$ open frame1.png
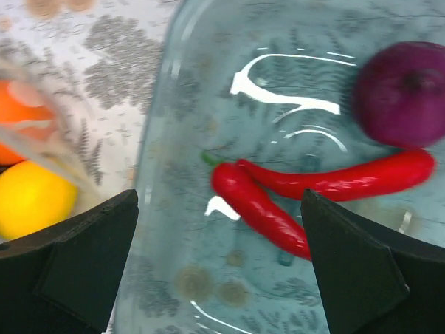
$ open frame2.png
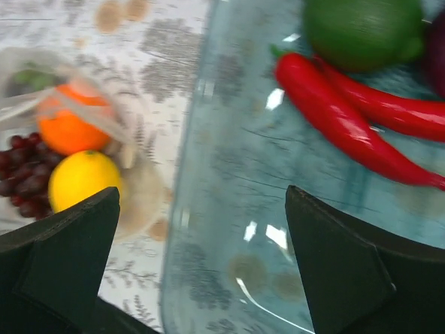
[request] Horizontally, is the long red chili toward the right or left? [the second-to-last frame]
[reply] right
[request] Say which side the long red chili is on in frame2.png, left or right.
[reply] right
